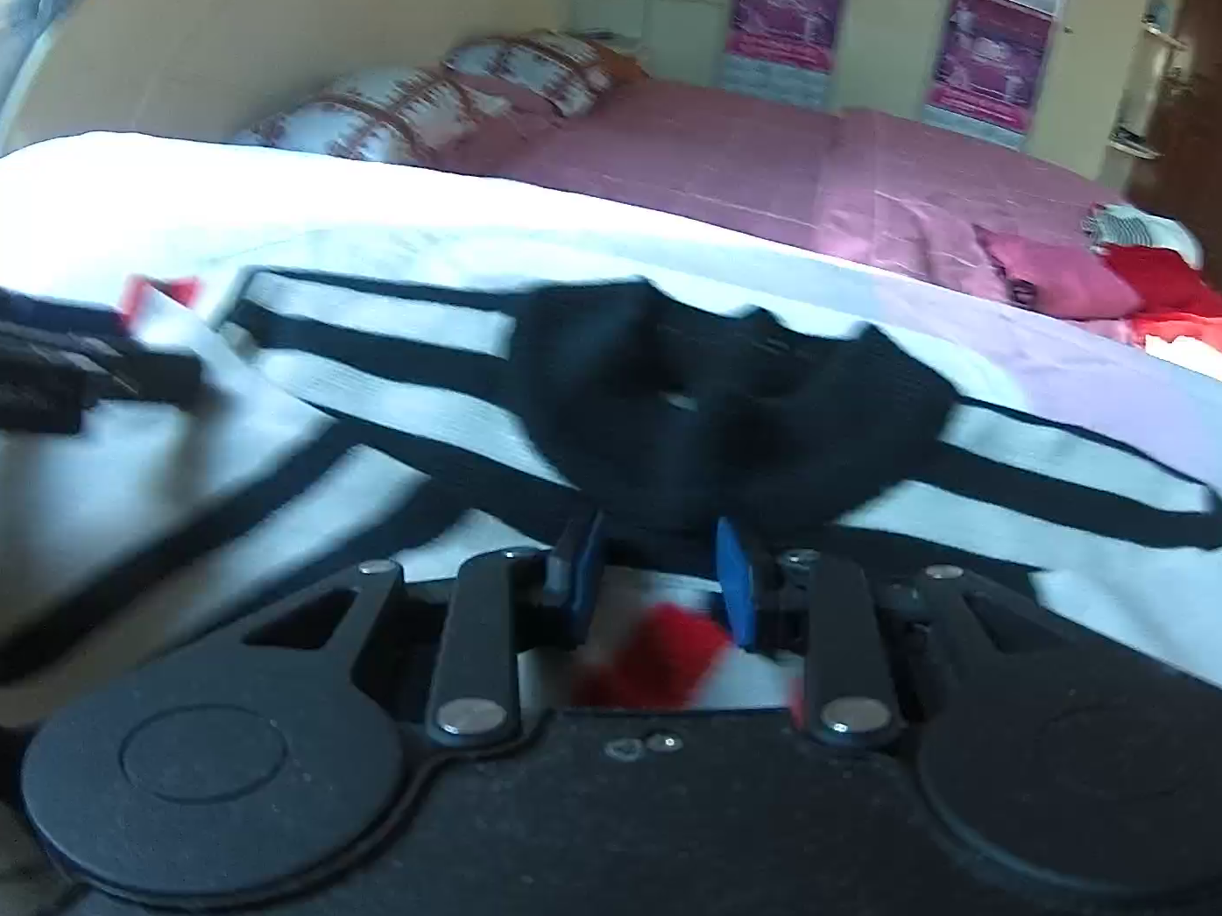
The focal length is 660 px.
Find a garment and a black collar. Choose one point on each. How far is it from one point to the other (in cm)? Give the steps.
Garment: pixel (378, 419), depth ≈ 18.6 cm
Black collar: pixel (681, 415), depth ≈ 20.1 cm
Gap in the image plane ≈ 9.1 cm
Depth gap = 20.1 - 18.6 = 1.5 cm
Distance = sqrt(gap in the image plane^2 + depth gap^2) = sqrt(9.1^2 + 1.5^2) = 9.2 cm
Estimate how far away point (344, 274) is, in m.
0.25
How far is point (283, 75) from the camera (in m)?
0.99
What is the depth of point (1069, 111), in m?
1.93
